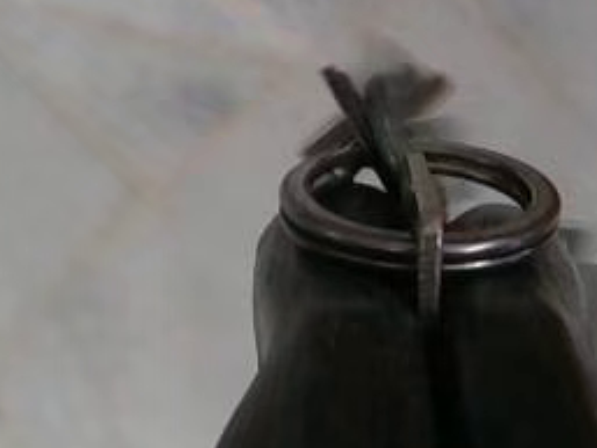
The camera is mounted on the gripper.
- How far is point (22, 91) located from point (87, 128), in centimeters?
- 5.1cm
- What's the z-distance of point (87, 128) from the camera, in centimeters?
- 64.7cm
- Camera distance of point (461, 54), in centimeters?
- 64.2cm
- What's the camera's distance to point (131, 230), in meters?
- 0.649m
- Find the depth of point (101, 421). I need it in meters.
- 0.655m
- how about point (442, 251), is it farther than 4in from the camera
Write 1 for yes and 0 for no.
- 0
